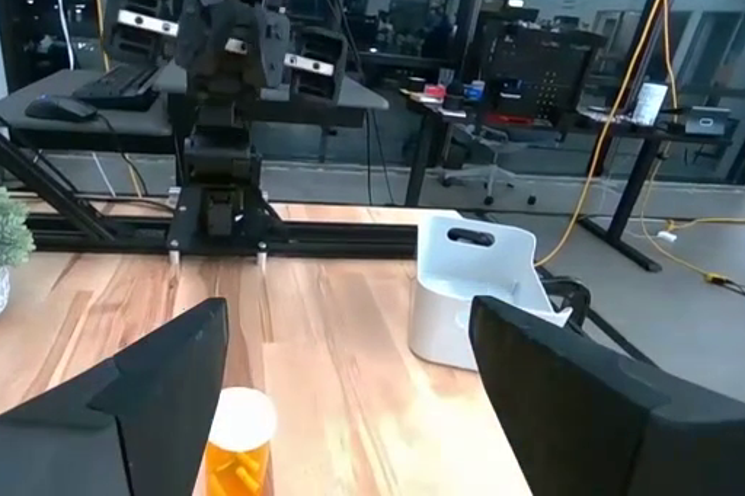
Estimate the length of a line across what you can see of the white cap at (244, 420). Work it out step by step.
Physical size ≈ 4.1 cm
Opposite edges: (236, 451), (254, 390)
Size in pixels = √((254 - 236)² + (451 - 390)²) = 64 px
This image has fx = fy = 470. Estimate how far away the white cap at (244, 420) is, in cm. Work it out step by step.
Distance from the camera = focal length × physical size / size in pixels = 470 × 4.1 / 64 = 30.1 cm
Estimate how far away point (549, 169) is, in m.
3.662
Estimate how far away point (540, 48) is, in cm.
212.7
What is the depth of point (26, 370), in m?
0.391
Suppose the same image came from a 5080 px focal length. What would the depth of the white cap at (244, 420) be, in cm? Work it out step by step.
Distance from the camera = focal length × physical size / size in pixels = 5080 × 4.1 / 64 = 325.4 cm
